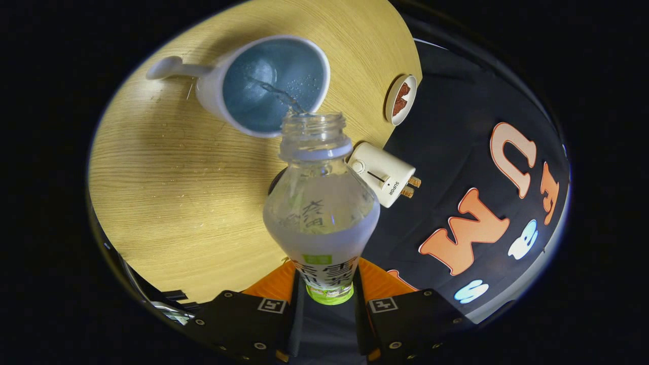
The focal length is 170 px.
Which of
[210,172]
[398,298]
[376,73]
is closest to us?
[398,298]

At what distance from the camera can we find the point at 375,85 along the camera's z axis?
0.30 metres

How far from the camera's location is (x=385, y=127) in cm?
48.5

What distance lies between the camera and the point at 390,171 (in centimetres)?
34.6

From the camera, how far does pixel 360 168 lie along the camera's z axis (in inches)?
14.45

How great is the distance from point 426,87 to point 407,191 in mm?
561

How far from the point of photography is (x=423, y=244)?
540 mm

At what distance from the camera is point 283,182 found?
2.87 inches

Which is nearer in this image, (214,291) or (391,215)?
(214,291)

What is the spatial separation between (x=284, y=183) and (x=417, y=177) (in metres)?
0.60

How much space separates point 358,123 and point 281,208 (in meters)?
0.37

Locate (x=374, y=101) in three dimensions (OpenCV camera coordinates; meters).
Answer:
(0.111, -0.247, 0.344)

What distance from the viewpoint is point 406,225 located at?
0.58 m

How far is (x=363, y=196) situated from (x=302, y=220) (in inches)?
1.16

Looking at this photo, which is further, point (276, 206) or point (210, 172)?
point (210, 172)

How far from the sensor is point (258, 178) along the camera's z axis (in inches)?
9.97

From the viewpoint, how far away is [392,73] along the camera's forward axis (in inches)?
11.97

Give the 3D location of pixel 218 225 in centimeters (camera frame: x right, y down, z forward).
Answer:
(-19.4, 7.4, 23.9)

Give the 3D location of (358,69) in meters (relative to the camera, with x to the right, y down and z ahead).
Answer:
(0.056, -0.259, 0.230)

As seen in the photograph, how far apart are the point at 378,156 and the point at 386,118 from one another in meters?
0.19

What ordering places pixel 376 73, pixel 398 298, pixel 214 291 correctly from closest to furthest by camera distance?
pixel 398 298 < pixel 376 73 < pixel 214 291

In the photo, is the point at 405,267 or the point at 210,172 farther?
the point at 405,267

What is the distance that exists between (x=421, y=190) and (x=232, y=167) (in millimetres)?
588
